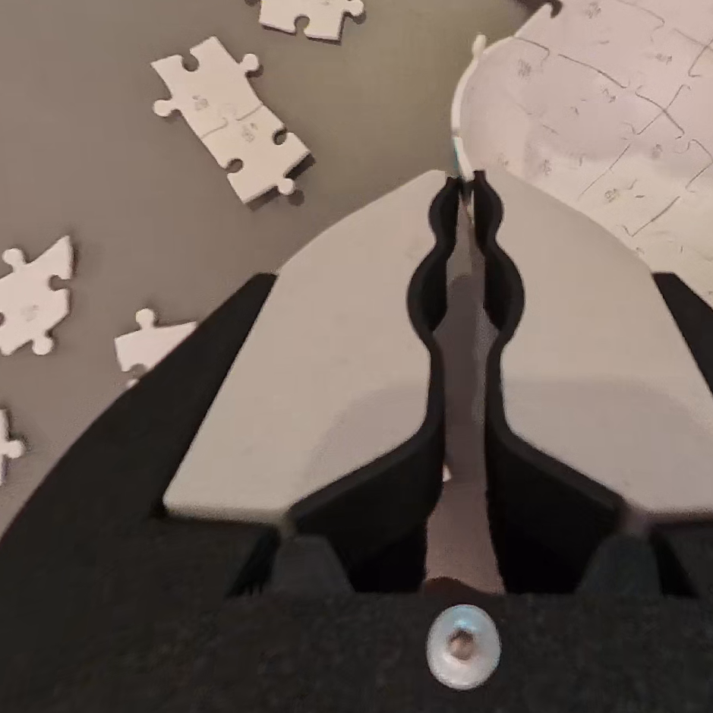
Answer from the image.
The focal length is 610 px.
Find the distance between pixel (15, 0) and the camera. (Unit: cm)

21.4cm from the camera.

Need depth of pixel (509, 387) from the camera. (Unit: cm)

7.6cm from the camera.

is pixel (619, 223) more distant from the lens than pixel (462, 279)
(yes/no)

No.

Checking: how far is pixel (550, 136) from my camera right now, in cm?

It's about 15.6cm away.

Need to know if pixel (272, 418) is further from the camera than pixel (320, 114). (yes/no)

No.

